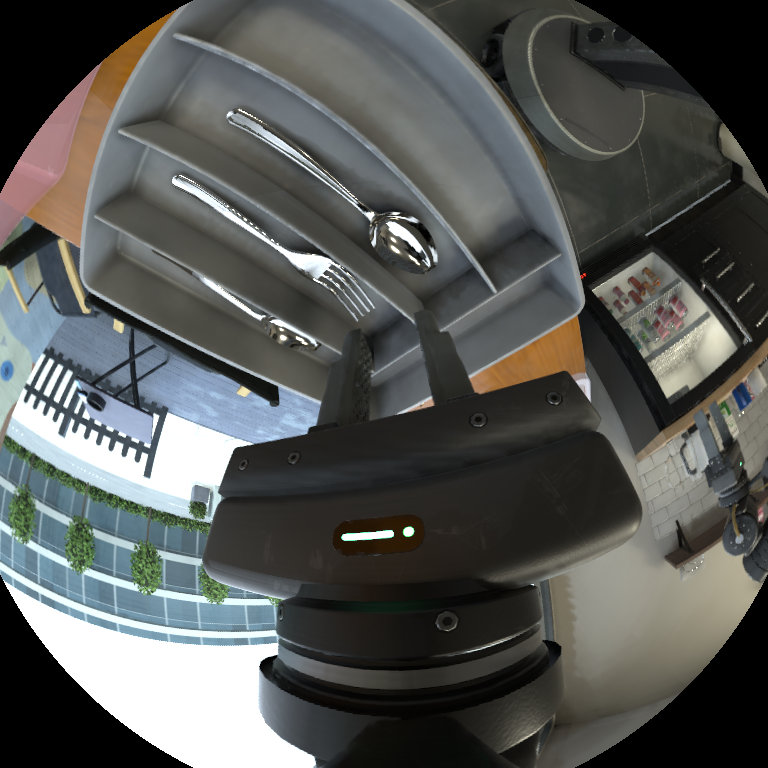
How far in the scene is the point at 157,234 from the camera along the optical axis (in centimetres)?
10.6

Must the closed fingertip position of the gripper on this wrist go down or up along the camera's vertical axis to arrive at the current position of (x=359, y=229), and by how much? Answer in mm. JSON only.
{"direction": "up", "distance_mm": 84}

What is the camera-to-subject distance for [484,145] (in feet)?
0.363

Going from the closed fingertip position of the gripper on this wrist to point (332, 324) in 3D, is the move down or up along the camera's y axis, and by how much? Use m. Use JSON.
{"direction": "up", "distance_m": 0.022}

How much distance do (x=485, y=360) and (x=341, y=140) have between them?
0.222 meters

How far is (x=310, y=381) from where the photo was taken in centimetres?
25.9

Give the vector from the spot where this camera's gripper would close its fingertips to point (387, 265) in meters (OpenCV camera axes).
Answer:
(-0.002, -0.066, 0.044)

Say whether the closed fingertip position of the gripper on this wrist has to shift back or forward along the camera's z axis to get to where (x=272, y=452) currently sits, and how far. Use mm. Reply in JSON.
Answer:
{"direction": "back", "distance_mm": 78}

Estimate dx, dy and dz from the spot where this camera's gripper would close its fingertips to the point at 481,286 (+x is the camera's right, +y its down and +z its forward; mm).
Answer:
(72, -47, 33)

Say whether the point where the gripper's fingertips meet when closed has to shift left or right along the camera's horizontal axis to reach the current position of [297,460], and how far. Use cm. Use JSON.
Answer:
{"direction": "left", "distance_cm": 2.8}

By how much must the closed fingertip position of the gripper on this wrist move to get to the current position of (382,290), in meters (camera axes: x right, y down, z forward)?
(-0.006, -0.034, 0.018)

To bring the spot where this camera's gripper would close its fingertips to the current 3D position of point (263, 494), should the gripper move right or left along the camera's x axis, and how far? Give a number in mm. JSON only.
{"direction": "left", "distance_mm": 38}

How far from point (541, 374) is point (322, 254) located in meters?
0.349

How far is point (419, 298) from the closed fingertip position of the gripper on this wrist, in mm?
92

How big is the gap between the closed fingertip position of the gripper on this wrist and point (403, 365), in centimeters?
15.1

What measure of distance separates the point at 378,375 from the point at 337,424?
8.83 inches

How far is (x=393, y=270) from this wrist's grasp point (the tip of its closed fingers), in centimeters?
8.0

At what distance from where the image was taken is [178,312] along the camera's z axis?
0.548 feet

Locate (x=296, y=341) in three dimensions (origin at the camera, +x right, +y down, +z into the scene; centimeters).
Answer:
(-8.5, -4.1, 24.0)

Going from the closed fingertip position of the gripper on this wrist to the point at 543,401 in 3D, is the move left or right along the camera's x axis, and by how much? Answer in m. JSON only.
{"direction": "right", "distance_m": 0.035}
